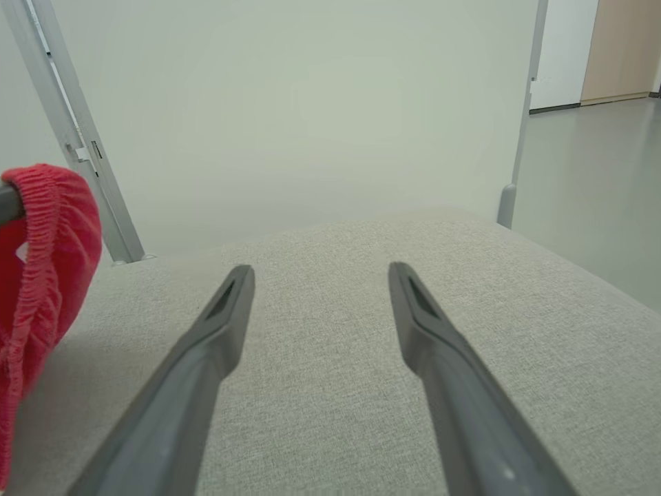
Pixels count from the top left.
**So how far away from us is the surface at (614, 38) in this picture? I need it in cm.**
307.2cm.

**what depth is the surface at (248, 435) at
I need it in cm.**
22.2cm.

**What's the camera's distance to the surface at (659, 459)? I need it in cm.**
20.1cm.

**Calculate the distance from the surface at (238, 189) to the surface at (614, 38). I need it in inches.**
157.6in.

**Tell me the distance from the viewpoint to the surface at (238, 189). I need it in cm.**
75.0cm.

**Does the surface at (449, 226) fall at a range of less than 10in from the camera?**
Nope.

